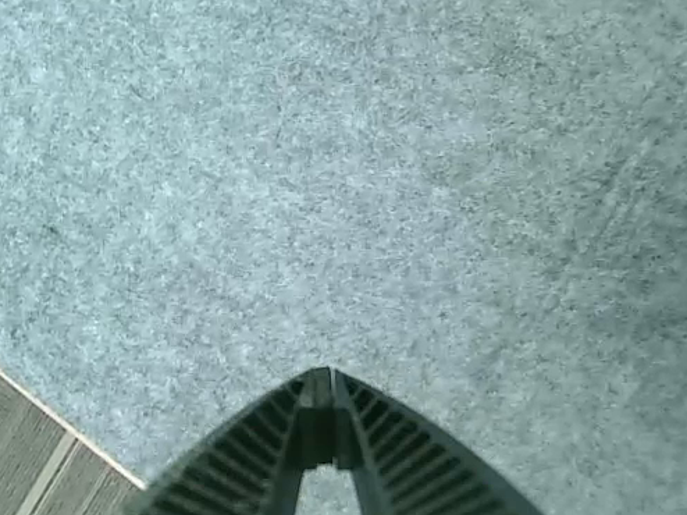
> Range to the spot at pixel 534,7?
0.267 m
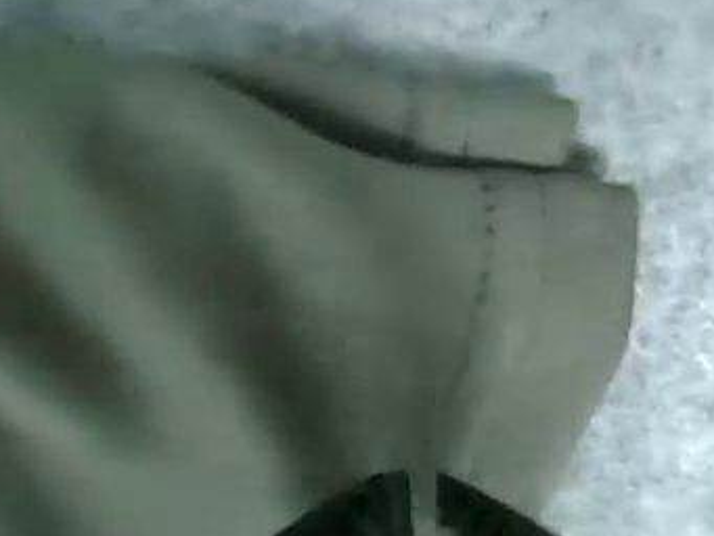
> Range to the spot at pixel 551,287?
0.109 m
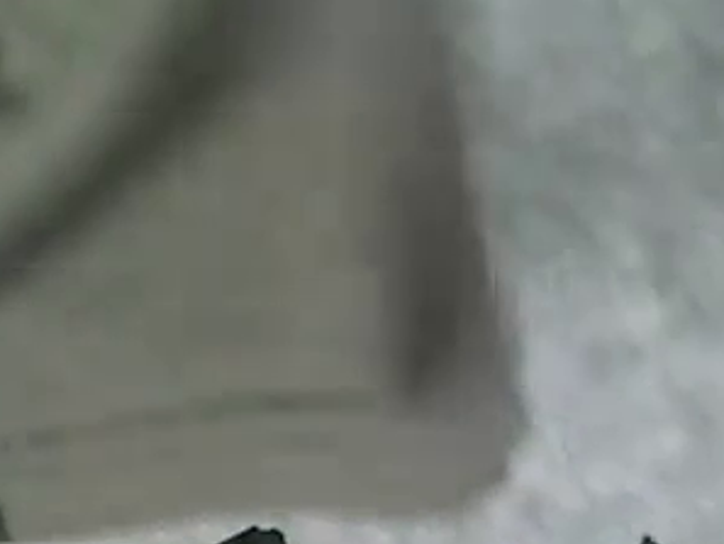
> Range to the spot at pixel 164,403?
0.159 m
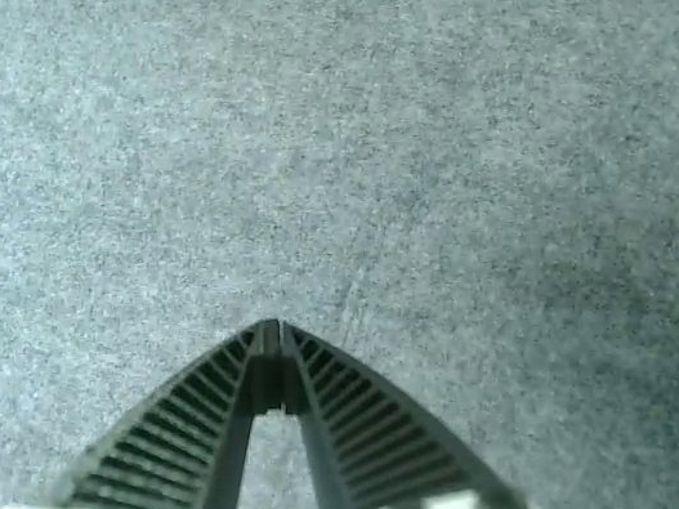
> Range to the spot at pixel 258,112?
0.348 m
